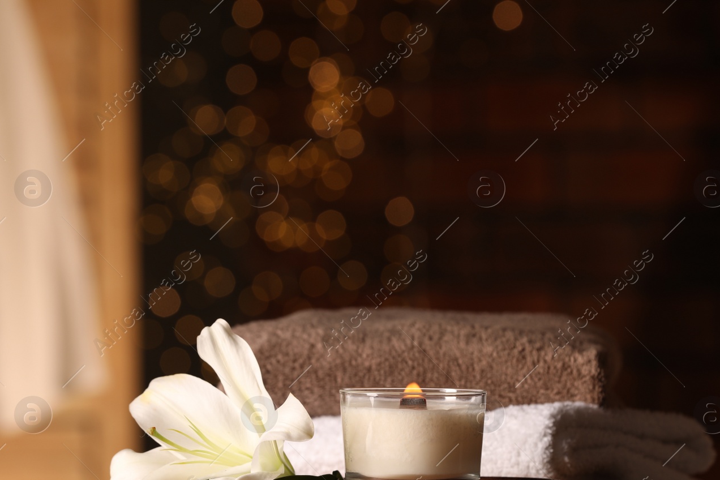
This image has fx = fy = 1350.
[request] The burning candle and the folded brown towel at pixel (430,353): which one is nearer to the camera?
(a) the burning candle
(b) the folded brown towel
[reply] (a) the burning candle
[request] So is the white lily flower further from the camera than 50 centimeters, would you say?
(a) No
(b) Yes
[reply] (b) Yes
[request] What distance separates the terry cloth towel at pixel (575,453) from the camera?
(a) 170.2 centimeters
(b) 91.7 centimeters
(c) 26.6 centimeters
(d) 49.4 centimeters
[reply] (b) 91.7 centimeters
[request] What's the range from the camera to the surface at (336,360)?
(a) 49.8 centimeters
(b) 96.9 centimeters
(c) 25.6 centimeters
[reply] (b) 96.9 centimeters
